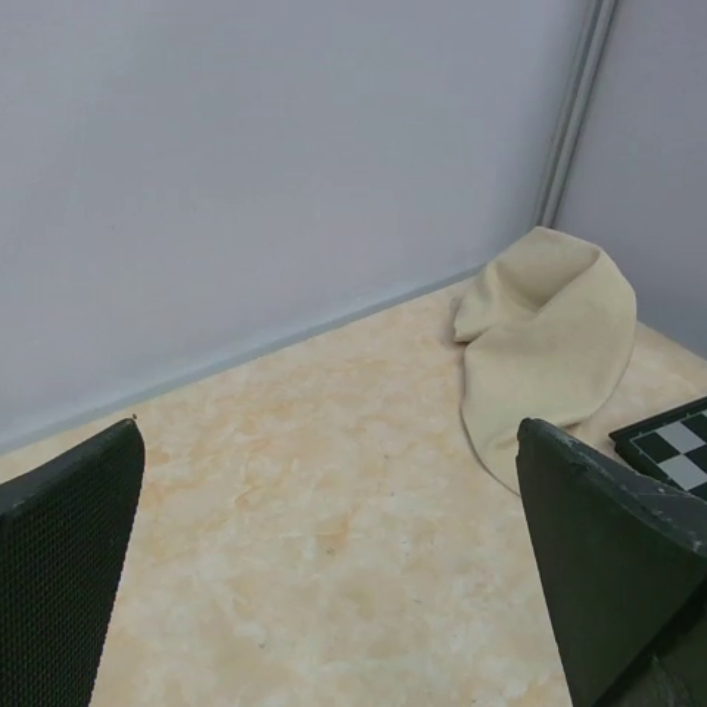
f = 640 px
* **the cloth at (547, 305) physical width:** 9.4 inches
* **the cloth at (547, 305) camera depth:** 28.1 inches
